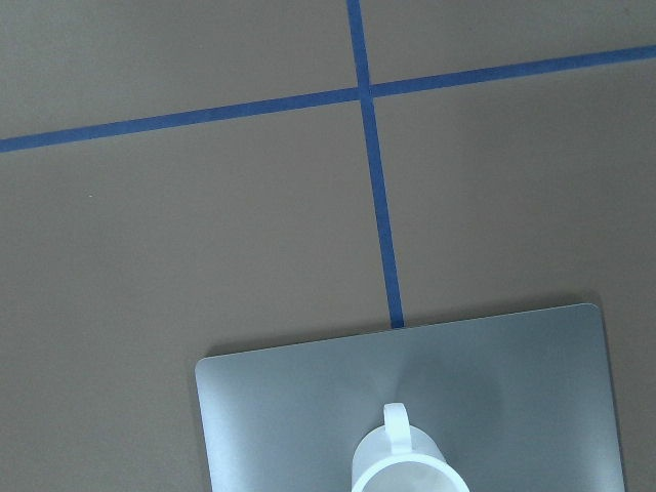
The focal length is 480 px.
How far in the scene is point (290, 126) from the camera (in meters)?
0.367

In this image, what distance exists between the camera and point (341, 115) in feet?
1.202

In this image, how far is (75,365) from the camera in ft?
1.224

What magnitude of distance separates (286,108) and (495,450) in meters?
0.306

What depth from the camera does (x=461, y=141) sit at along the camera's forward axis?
0.365 meters

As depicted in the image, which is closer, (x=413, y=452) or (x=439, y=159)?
(x=413, y=452)

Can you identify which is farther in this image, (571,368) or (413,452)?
(571,368)

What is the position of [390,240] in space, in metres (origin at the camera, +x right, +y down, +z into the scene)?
(0.047, -0.007, 0.367)

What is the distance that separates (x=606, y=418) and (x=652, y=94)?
0.818ft

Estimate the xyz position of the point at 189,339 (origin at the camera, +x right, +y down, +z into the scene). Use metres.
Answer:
(-0.108, 0.071, 0.371)

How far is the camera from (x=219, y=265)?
37.0cm

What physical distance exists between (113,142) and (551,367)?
378 millimetres

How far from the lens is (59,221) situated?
372mm

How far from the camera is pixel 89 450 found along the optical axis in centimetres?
37.3

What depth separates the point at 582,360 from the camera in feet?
1.183

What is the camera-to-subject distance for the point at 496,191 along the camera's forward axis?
365 mm

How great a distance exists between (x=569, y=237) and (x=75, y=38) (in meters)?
0.412

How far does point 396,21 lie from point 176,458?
1.243ft

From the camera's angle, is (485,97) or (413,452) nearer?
(413,452)

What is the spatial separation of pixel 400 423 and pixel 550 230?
186 mm

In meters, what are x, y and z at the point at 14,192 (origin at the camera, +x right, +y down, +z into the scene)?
(-0.246, -0.044, 0.373)
